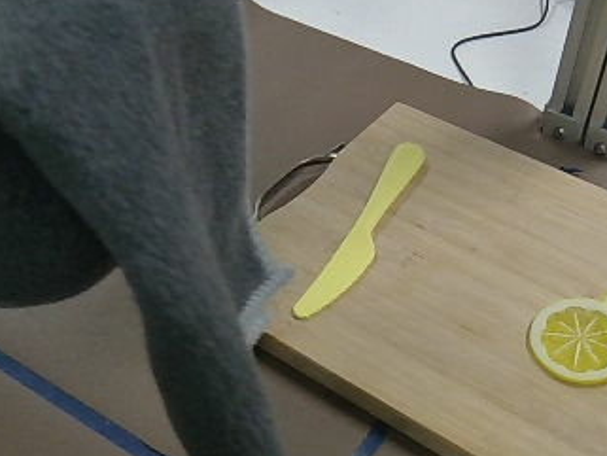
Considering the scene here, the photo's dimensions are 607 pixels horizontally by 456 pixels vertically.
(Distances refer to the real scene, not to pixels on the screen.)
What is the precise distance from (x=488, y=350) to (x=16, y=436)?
0.855ft

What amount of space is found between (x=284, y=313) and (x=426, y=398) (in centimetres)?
9.8

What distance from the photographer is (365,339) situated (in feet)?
1.623

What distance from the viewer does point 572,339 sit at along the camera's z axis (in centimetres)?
48.8

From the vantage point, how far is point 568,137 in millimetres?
639

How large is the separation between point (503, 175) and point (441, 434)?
21.9 centimetres

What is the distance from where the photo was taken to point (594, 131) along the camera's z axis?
2.048 ft

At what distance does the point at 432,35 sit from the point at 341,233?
1.532ft

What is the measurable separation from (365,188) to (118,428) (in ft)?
0.746

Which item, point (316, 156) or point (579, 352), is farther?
point (316, 156)

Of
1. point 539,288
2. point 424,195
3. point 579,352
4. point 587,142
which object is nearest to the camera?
point 579,352

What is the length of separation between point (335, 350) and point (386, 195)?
13.2 cm

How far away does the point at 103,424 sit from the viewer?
0.473 m

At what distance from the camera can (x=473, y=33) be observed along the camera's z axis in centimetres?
95.9

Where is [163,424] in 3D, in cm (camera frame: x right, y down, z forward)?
(-7.5, 10.6, 47.2)

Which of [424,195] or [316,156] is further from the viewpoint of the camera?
[316,156]

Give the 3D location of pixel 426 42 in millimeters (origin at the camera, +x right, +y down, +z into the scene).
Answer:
(133, -200, 945)

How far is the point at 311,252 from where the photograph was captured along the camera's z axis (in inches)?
21.42

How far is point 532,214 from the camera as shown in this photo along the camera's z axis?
56.9 centimetres

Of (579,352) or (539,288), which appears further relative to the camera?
(539,288)

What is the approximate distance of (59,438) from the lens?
467mm

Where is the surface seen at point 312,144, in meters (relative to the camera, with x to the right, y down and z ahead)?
(0.007, -0.061, 0.649)

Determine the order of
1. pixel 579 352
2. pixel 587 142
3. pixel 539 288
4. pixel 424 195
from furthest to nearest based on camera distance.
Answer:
pixel 587 142 → pixel 424 195 → pixel 539 288 → pixel 579 352
